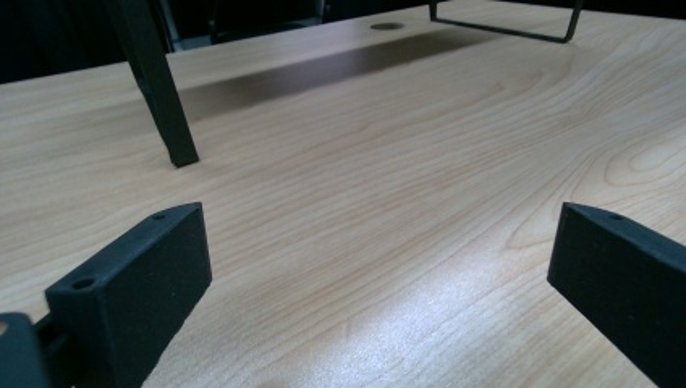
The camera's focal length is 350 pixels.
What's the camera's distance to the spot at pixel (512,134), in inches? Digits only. 12.0
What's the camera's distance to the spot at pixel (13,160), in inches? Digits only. 12.5
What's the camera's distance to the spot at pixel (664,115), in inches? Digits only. 12.5
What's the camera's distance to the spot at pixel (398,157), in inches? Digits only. 11.2
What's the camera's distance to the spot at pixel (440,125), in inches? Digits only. 12.9
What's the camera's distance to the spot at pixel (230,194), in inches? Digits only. 10.1
